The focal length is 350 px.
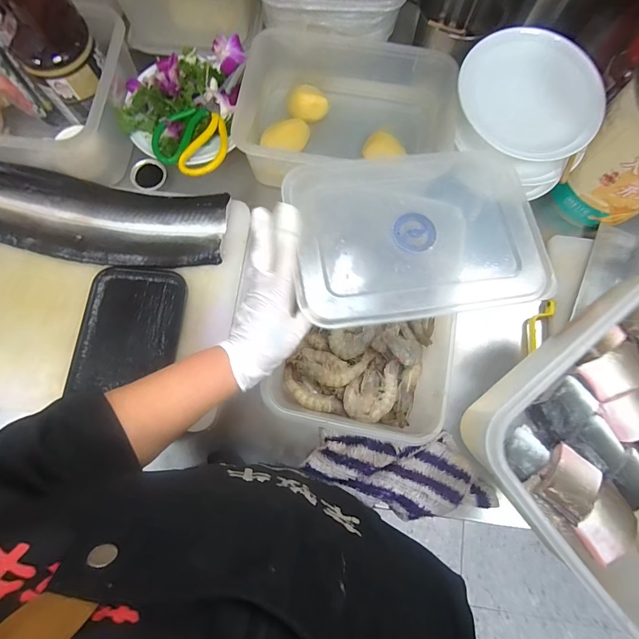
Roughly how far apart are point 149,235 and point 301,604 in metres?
0.495

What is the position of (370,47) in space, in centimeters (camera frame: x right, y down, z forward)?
(7.7, -40.8, 53.1)

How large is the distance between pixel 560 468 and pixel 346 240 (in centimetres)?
32.6

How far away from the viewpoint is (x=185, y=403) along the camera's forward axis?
0.324 m

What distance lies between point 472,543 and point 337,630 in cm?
125.1

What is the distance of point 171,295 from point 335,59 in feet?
1.443

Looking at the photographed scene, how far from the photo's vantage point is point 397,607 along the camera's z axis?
0.211 metres

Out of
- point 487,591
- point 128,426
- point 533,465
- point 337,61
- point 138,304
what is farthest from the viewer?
point 487,591

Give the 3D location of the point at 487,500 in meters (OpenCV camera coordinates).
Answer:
(0.212, 0.229, 0.446)

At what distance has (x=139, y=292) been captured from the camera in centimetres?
49.5

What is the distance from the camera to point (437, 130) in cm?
54.6

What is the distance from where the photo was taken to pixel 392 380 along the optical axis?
0.465 meters

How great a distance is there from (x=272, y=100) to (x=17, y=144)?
14.81 inches

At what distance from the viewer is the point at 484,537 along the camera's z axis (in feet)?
3.887

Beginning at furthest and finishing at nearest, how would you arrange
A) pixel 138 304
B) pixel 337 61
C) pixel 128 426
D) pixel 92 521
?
pixel 337 61
pixel 138 304
pixel 128 426
pixel 92 521

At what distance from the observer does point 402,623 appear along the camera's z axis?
202 mm

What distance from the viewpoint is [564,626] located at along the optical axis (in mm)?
1133

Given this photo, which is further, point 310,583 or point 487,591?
point 487,591

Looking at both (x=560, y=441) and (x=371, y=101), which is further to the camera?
(x=371, y=101)

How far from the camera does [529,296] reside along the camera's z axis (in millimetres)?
418

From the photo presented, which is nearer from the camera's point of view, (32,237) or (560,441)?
(560,441)

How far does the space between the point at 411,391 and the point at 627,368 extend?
233 mm

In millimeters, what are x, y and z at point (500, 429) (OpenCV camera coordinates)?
(145, 88, 283)
